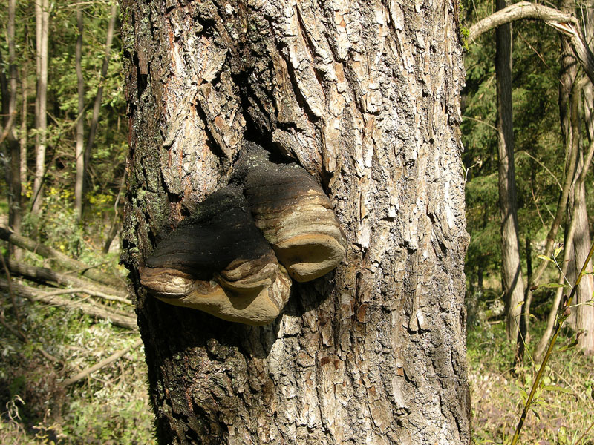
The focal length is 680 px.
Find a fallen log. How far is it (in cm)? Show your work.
Position in the image: (66, 282)
Endpoints: (7, 262), (131, 302)
Size in the image = sqrt((131 - 7)^2 + (302 - 262)^2) = 130 px
Physical size: about 79.8 cm
Depth = focal length * physical size / size in the image = 680 * 79.8 / 130 = 417.4 cm
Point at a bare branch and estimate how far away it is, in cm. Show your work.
Position in the image: (102, 363)
Endpoints: (64, 384), (142, 341)
Size in the image = sqrt((142 - 64)^2 + (384 - 341)^2) = 89 px
Physical size: about 48.4 cm
Depth = focal length * physical size / size in the image = 680 * 48.4 / 89 = 369.8 cm
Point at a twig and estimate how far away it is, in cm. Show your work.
Position in the image: (88, 293)
Endpoints: (43, 291), (131, 302)
Size in the image = sqrt((131 - 43)^2 + (302 - 291)^2) = 89 px
Physical size: about 53.9 cm
Depth = focal length * physical size / size in the image = 680 * 53.9 / 89 = 411.8 cm
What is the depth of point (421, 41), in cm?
187.9
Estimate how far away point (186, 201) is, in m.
1.855
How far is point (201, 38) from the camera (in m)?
1.855
